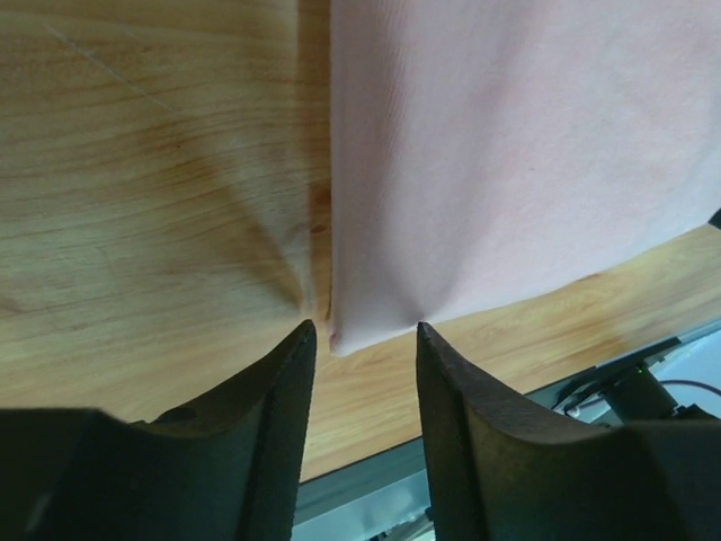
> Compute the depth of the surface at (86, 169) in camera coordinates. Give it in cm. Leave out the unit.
8.4
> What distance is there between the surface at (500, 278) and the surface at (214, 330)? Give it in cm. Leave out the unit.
9.9
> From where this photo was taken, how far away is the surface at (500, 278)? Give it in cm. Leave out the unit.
15.6
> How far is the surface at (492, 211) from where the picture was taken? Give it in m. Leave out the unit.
0.126
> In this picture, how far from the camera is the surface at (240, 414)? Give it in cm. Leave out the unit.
7.4
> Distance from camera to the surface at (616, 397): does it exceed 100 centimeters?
Nope
